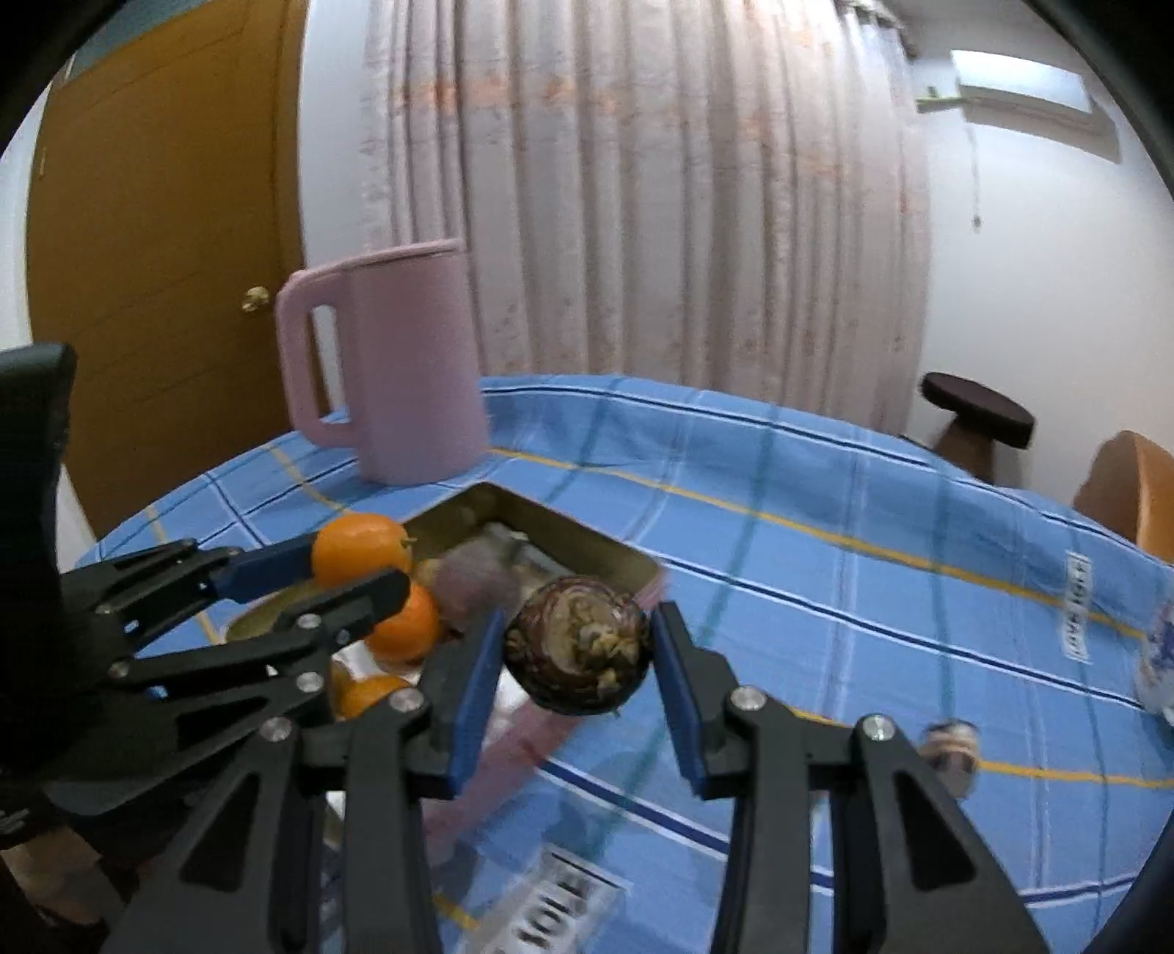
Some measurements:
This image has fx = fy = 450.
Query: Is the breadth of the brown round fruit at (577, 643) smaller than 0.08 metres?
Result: Yes.
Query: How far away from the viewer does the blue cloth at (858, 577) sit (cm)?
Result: 26.2 centimetres.
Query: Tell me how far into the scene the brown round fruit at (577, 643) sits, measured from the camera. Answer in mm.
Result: 107 millimetres.
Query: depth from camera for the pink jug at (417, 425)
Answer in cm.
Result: 37.8 centimetres.
